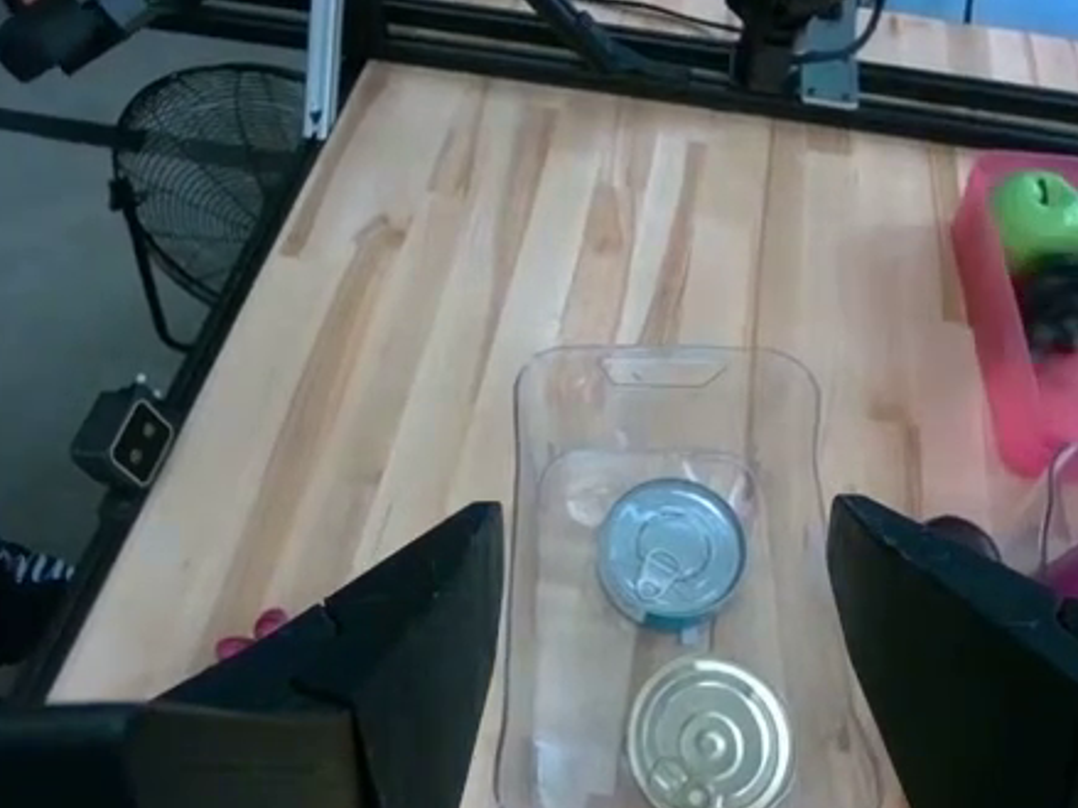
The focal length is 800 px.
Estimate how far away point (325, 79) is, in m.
0.664
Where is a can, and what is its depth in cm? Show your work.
Position in the image: (705, 720)
Edges: (627, 745), (791, 745)
Size in the image = 791 − 627 = 164 px
True size ≈ 8.3 cm
Depth = focal length × true size / size in the image = 800 × 8.3 / 164 = 40.5 cm
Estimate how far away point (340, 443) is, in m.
0.527
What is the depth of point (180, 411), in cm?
53.0
